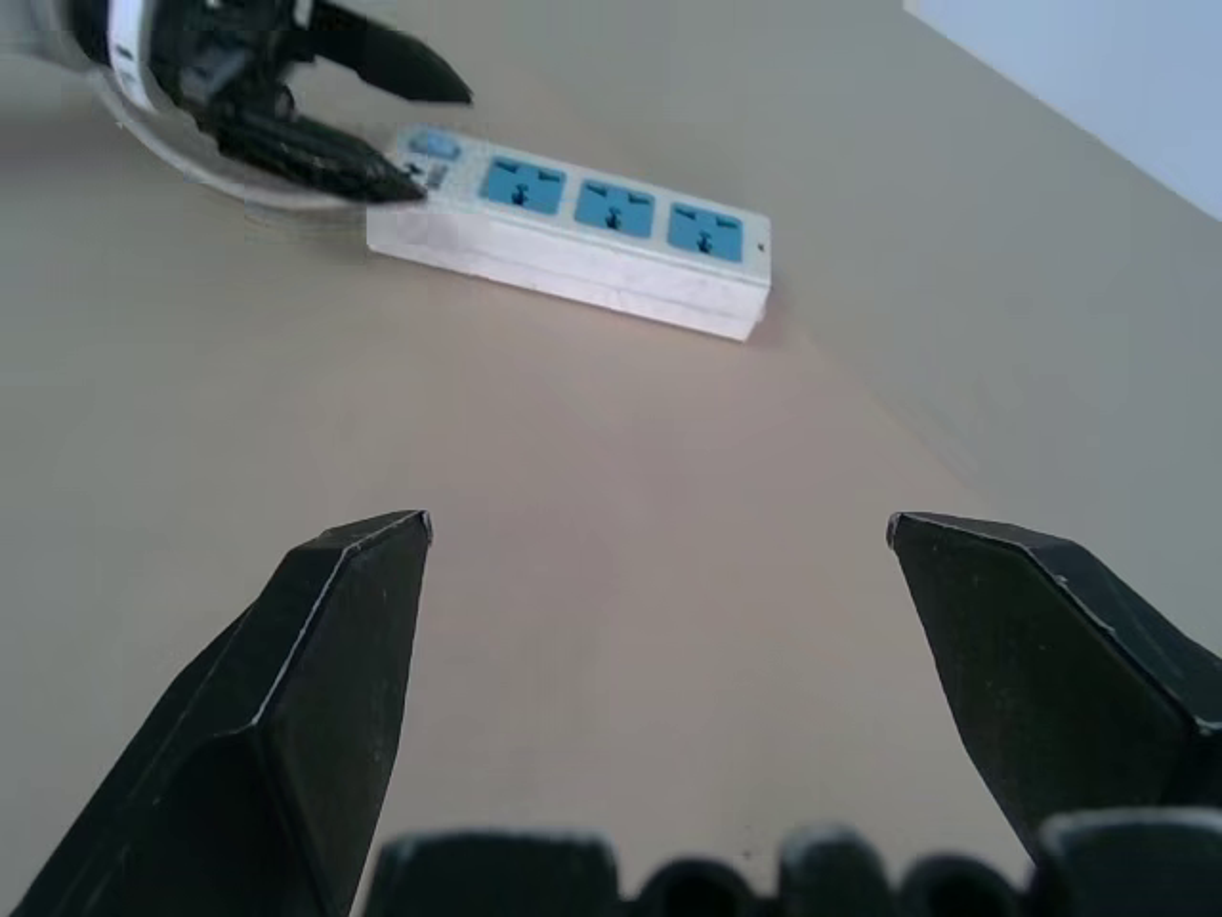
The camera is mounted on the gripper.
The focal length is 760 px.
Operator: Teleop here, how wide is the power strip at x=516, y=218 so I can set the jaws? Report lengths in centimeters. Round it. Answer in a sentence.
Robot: The power strip at x=516, y=218 is approximately 6 cm in width.
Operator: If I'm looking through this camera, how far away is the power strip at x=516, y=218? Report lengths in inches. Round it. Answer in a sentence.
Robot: Seen from the camera, the power strip at x=516, y=218 lies at a depth of 12 in.
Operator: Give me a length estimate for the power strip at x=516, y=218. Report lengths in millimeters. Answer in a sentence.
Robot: At its longest, the power strip at x=516, y=218 measures roughly 151 mm.
